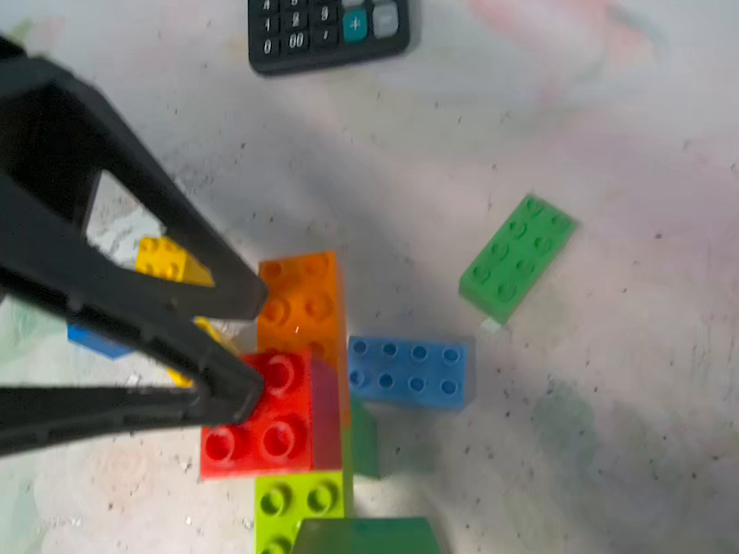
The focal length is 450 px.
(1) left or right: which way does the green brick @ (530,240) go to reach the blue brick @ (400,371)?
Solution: left
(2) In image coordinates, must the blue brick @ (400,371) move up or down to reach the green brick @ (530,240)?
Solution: up
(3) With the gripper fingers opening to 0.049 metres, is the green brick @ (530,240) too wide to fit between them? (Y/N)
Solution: N
